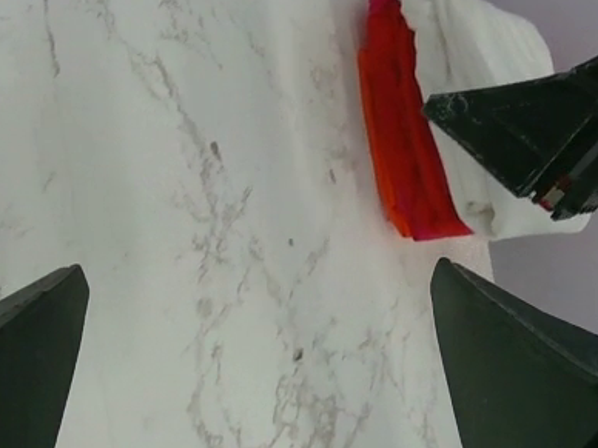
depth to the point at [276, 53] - 18.6 inches
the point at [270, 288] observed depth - 17.3 inches
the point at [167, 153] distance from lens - 15.0 inches
